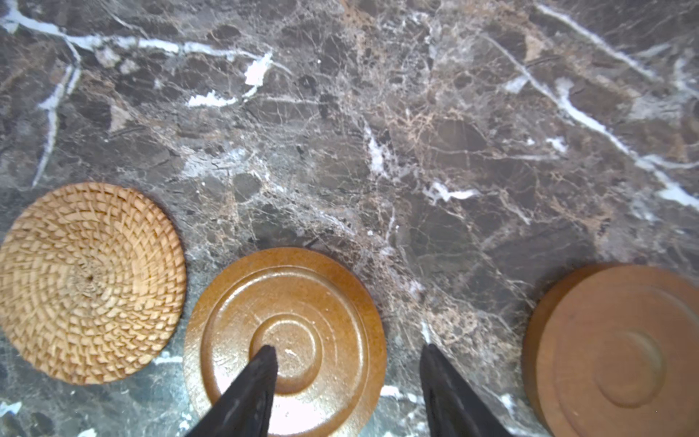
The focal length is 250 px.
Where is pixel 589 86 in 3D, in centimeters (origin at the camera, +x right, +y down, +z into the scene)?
(14.5, -7.4, 14.7)

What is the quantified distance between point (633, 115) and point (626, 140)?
0.049ft

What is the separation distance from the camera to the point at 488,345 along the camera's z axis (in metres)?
0.143

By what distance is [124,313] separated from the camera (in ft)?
0.452

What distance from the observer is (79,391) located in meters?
0.142

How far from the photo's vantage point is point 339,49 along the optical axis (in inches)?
5.79

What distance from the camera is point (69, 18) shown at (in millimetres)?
147

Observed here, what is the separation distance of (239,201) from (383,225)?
86 millimetres

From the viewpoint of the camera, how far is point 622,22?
14.8 cm

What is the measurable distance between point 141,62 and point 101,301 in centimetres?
13.2

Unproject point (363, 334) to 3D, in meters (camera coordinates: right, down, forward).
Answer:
(0.009, 0.058, 0.132)

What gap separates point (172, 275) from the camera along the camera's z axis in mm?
139

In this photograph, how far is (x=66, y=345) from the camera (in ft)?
0.447

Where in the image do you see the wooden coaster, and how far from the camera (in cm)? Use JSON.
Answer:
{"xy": [288, 341], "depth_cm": 13.6}

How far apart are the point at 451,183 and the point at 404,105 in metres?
0.051
